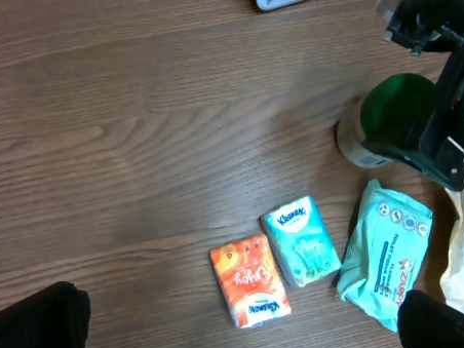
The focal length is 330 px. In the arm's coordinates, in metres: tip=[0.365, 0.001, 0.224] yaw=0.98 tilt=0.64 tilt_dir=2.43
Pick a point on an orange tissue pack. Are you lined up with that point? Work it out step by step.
Orange tissue pack: at (243, 261)
Where the gripper would land if lowered vertically: (221, 264)
Offset right in the picture ~ 0.019 m
Offset up in the picture ~ 0.003 m
Picture right, in the arm's axes = (cos(yaw), sin(yaw)) = (cos(0.98), sin(0.98)) = (0.557, 0.830)
Picture up, in the arm's axes = (-sin(yaw), cos(yaw)) = (-0.830, 0.557)
Move = offset right * picture right + offset up * picture up = 0.019 * (0.557, 0.830) + 0.003 * (-0.830, 0.557) = (0.008, 0.017) m
Goal = tip + move = (0.365, 0.001) + (0.008, 0.017) = (0.373, 0.018) m
Distance to move = sqrt(0.008**2 + 0.017**2) = 0.019 m
Lined up (within 0.02 m)? 0.019 < 0.02, so yes
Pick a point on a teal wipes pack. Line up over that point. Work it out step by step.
Teal wipes pack: at (387, 245)
Where the gripper would land if lowered vertically: (221, 264)
Offset right in the picture ~ 0.156 m
Offset up in the picture ~ 0.017 m
Picture right, in the arm's axes = (cos(yaw), sin(yaw)) = (cos(0.98), sin(0.98)) = (0.557, 0.830)
Picture up, in the arm's axes = (-sin(yaw), cos(yaw)) = (-0.830, 0.557)
Move = offset right * picture right + offset up * picture up = 0.156 * (0.557, 0.830) + 0.017 * (-0.830, 0.557) = (0.073, 0.139) m
Goal = tip + move = (0.365, 0.001) + (0.073, 0.139) = (0.438, 0.140) m
Distance to move = sqrt(0.073**2 + 0.139**2) = 0.157 m
Lined up to begin with (within 0.02 m)? 0.157 >= 0.02, so no
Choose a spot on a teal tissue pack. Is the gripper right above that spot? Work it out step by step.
Teal tissue pack: at (294, 225)
Where the gripper would land if lowered vertically: (221, 264)
Offset right in the picture ~ 0.065 m
Offset up in the picture ~ 0.035 m
Picture right, in the arm's axes = (cos(yaw), sin(yaw)) = (cos(0.98), sin(0.98)) = (0.557, 0.830)
Picture up, in the arm's axes = (-sin(yaw), cos(yaw)) = (-0.830, 0.557)
Move = offset right * picture right + offset up * picture up = 0.065 * (0.557, 0.830) + 0.035 * (-0.830, 0.557) = (0.007, 0.073) m
Goal = tip + move = (0.365, 0.001) + (0.007, 0.073) = (0.372, 0.074) m
Distance to move = sqrt(0.007**2 + 0.073**2) = 0.073 m
Lined up (within 0.02 m)? 0.073 >= 0.02, so no
